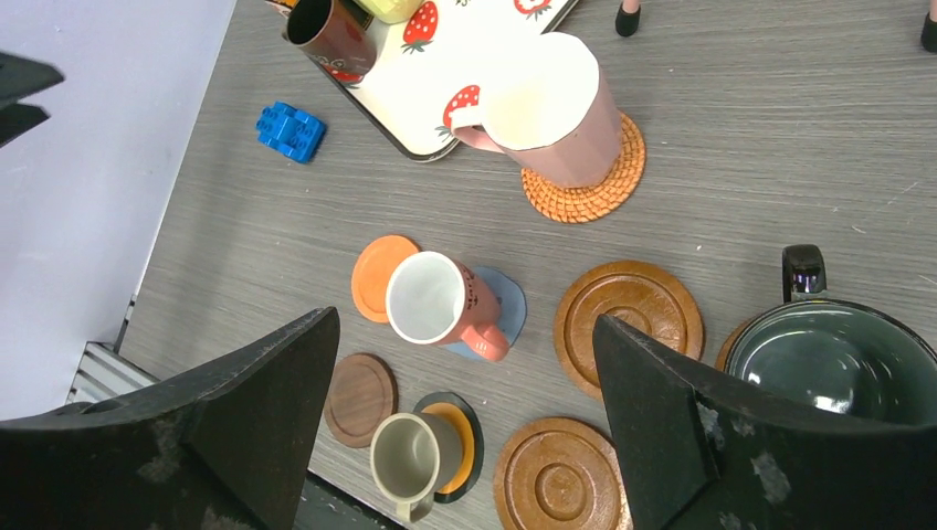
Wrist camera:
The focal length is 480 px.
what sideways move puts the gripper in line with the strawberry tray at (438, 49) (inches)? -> 1.4 inches to the left
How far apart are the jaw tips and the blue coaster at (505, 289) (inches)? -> 10.7 inches
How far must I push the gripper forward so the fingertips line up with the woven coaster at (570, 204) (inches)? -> 8.4 inches
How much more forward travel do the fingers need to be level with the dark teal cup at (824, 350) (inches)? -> 2.5 inches
